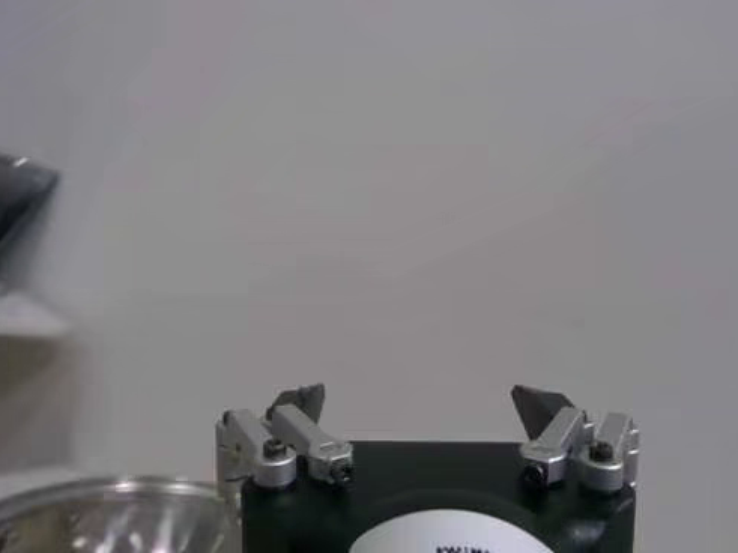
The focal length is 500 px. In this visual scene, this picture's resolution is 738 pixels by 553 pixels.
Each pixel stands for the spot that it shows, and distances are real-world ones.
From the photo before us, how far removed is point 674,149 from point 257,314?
47.1cm

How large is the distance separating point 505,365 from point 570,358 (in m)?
0.061

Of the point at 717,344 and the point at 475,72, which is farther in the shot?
the point at 475,72

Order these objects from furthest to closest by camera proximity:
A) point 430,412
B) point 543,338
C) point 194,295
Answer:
point 194,295 → point 430,412 → point 543,338

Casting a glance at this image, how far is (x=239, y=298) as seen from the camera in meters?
0.618

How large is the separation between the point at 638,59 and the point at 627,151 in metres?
0.092

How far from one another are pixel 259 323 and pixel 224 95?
11.52 inches

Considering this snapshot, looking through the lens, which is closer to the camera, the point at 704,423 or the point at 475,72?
the point at 704,423

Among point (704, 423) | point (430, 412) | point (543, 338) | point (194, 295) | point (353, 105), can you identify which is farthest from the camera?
point (194, 295)

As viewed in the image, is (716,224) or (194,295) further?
(194,295)

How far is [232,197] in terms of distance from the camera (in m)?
0.630

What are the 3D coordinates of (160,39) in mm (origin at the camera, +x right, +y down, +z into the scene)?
(-279, -316, 684)

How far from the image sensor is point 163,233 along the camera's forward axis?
662 millimetres

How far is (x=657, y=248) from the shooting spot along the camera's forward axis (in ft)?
1.368

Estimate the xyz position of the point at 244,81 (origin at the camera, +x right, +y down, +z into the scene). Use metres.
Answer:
(-0.155, -0.243, 0.635)

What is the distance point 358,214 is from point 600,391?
31.7 centimetres

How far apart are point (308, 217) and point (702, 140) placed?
1.329 feet

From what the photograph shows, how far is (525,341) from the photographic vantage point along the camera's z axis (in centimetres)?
46.6

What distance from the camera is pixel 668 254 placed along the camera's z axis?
412 millimetres

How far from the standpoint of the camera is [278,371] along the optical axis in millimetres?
599

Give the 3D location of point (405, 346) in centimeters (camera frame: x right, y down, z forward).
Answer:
(3.9, 7.5, 53.2)

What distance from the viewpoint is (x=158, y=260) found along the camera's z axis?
26.02 inches

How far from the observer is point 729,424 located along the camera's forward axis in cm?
37.4
